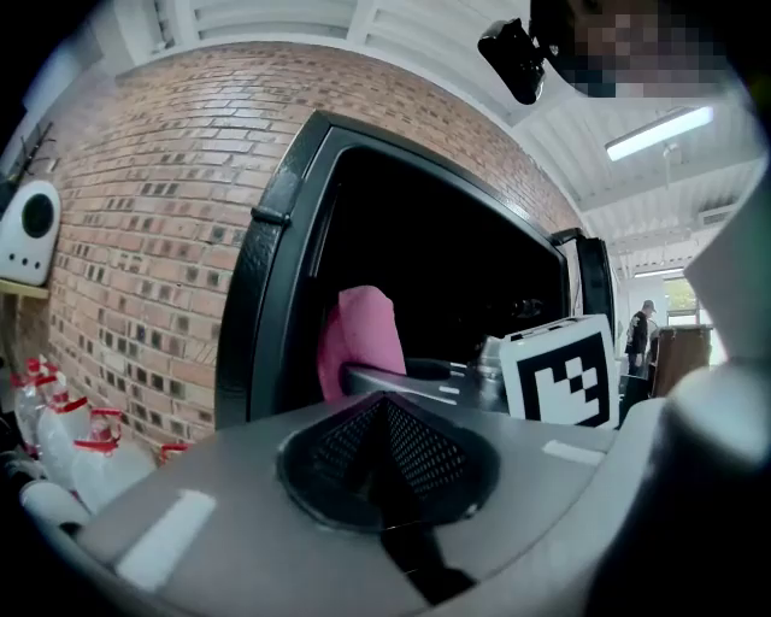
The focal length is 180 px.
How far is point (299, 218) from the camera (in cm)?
8.9
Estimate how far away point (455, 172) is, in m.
0.138
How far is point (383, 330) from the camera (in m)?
0.144
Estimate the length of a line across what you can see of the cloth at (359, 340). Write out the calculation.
Physical span: about 7.2 cm
Edge pixels: (318, 349), (398, 333)
Span in the image = sqrt((398 - 318)^2 + (349 - 333)^2) = 82 px
